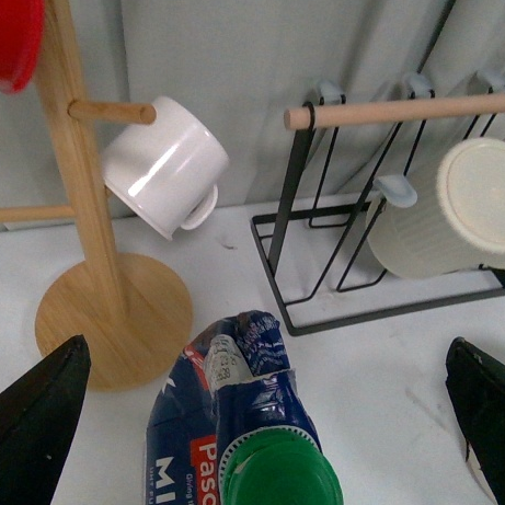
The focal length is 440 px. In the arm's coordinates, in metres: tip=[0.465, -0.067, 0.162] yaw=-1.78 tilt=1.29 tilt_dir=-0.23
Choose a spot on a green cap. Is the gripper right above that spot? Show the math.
Green cap: pixel (277, 467)
Going straight down, the gripper lands at: (243, 396)
Offset right in the image ≈ 0.008 m
Offset up in the image ≈ -0.019 m
Image right, in the arm's axes = (cos(yaw), sin(yaw)) = (cos(-1.78), sin(-1.78)) = (-0.208, -0.978)
Image up, in the arm's axes = (-sin(yaw), cos(yaw)) = (0.978, -0.208)
Move = offset right * image right + offset up * image up = 0.008 * (-0.208, -0.978) + (-0.019) * (0.978, -0.208) = (-0.020, -0.004) m
Goal = tip + move = (0.465, -0.067) + (-0.020, -0.004) = (0.445, -0.071) m
Length of the move = sqrt((-0.020)^2 + (-0.004)^2) = 0.02040 m
Lined up (within 0.02 m)? 0.02040 >= 0.02, so no
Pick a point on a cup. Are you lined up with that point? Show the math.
Cup: pixel (162, 168)
Going straight down, the gripper lands at: (243, 396)
Offset right in the image ≈ -0.038 m
Offset up in the image ≈ 0.159 m
Image right, in the arm's axes = (cos(yaw), sin(yaw)) = (cos(-1.78), sin(-1.78)) = (-0.208, -0.978)
Image up, in the arm's axes = (-sin(yaw), cos(yaw)) = (0.978, -0.208)
Move = offset right * image right + offset up * image up = -0.038 * (-0.208, -0.978) + 0.159 * (0.978, -0.208) = (0.163, 0.004) m
Goal = tip + move = (0.465, -0.067) + (0.163, 0.004) = (0.628, -0.063) m
Length of the move = sqrt(0.163^2 + 0.004^2) = 0.163 m
Lined up (within 0.02 m)? 0.163 >= 0.02, so no
